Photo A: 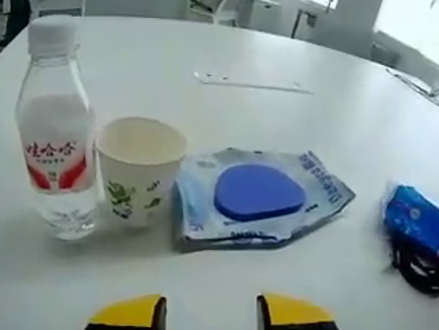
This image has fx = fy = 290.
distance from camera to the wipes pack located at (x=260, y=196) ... 0.307 metres
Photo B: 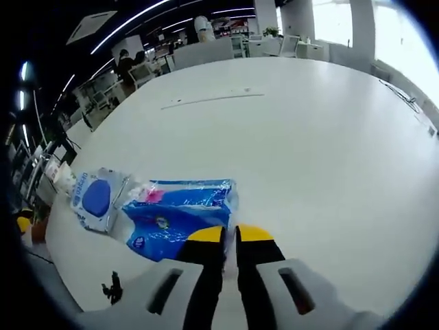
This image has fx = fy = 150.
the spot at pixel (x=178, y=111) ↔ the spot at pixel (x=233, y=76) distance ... 0.293 metres
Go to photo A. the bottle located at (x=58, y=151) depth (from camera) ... 0.165 metres
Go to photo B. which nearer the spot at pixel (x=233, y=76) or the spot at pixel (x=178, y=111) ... the spot at pixel (x=178, y=111)
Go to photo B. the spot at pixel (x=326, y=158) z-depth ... 0.198 metres
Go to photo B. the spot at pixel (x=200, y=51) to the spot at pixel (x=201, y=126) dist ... 0.893 metres
